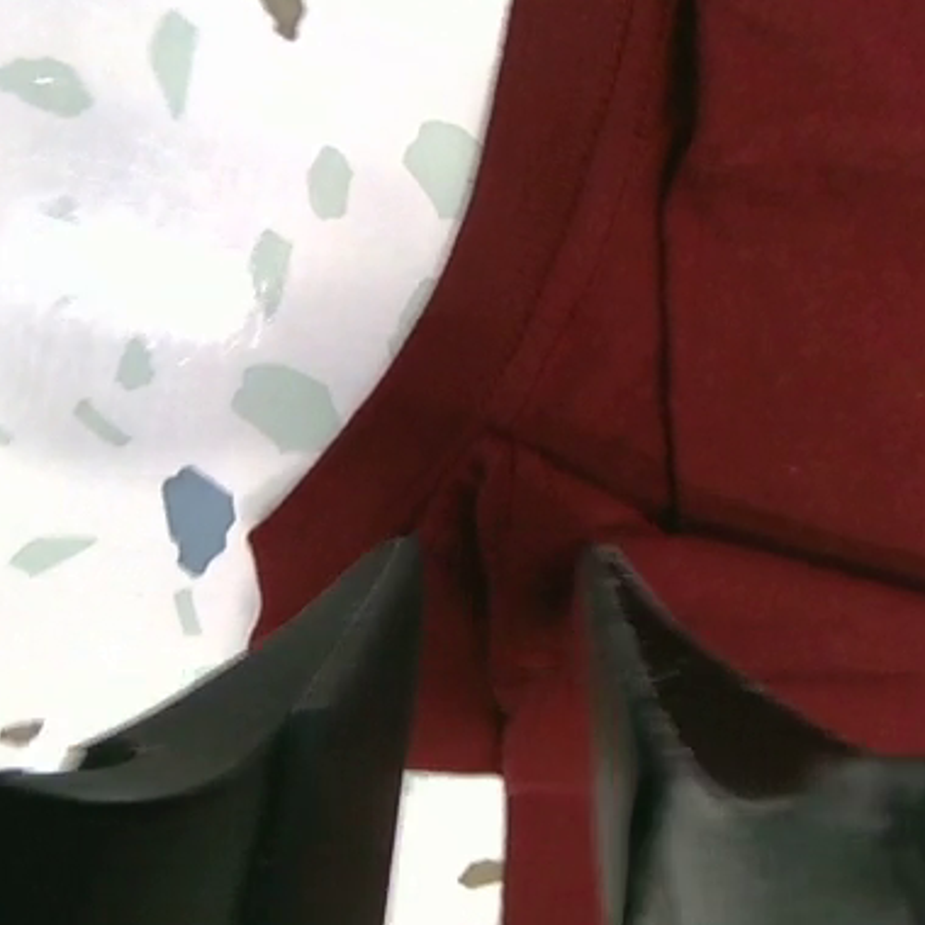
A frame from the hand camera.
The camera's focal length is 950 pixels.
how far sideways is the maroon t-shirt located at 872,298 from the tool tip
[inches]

Right: 2.6 inches

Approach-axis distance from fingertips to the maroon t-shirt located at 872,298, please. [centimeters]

4.4 centimeters

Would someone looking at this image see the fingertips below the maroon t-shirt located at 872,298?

Yes

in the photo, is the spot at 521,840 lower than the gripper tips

Yes

